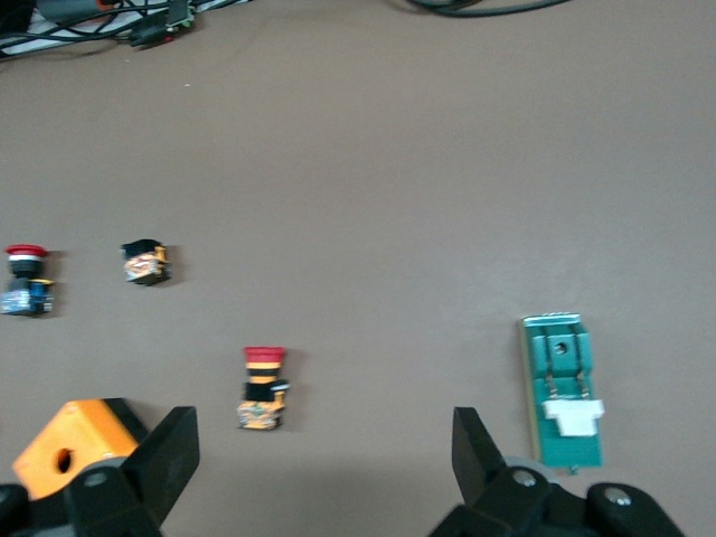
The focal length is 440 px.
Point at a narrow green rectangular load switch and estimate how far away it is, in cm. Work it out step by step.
Position in the image: (565, 413)
Endpoints: (554, 314), (574, 469)
Span in pixels = sqrt((574 - 554)^2 + (469 - 314)^2) = 156 px
Real span: about 11.9 cm
Distance from the camera = focal length * real span / span in pixels = 440 * 11.9 / 156 = 33.6 cm
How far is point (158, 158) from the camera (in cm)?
51.0
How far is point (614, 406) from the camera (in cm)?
35.5
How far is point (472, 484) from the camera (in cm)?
12.4
